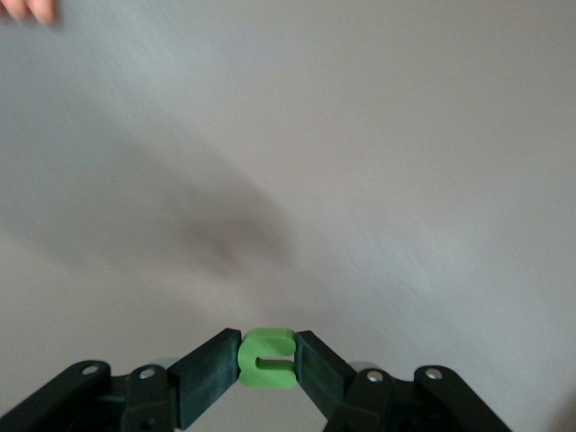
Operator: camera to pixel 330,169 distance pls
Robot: 20.8 cm
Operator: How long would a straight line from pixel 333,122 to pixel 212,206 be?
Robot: 8.5 cm
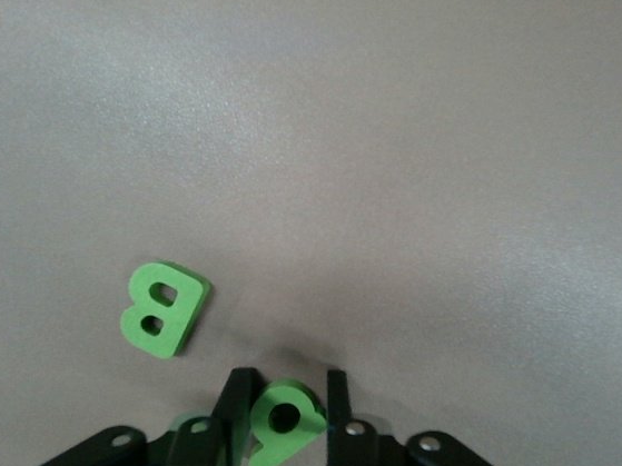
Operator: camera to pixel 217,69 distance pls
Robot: 15.2 cm
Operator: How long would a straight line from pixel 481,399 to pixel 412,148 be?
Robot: 9.5 cm
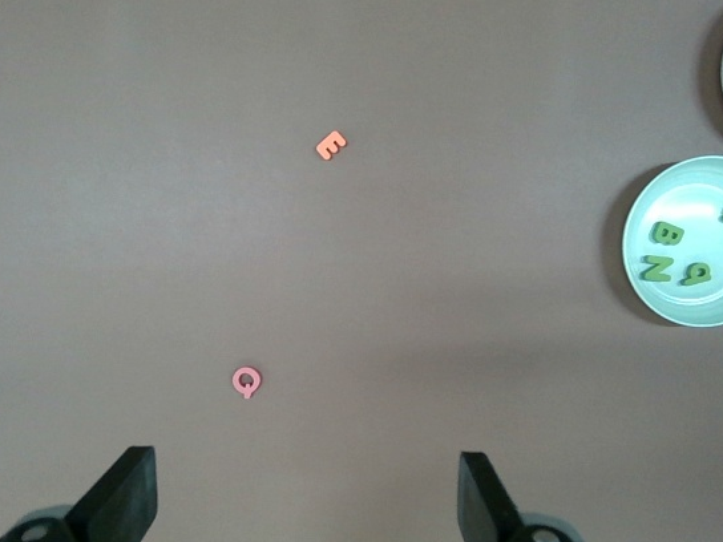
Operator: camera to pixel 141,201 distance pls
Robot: 60.3 cm
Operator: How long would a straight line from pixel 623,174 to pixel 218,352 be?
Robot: 53.2 cm
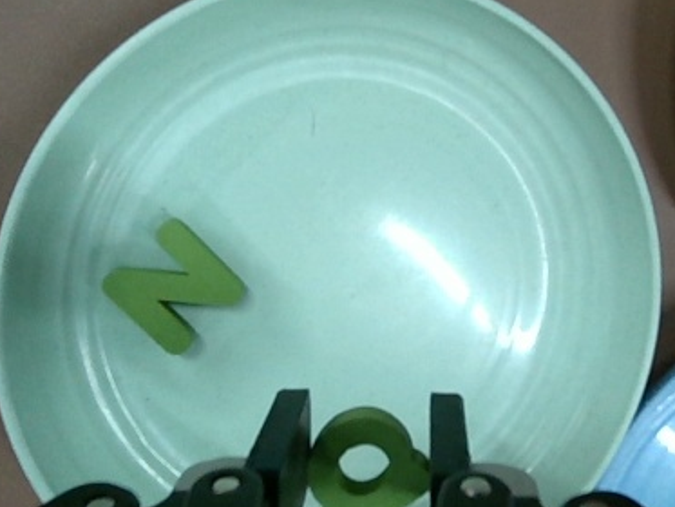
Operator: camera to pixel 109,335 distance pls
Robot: 21.4 cm
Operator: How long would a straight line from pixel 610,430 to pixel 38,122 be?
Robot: 20.3 cm
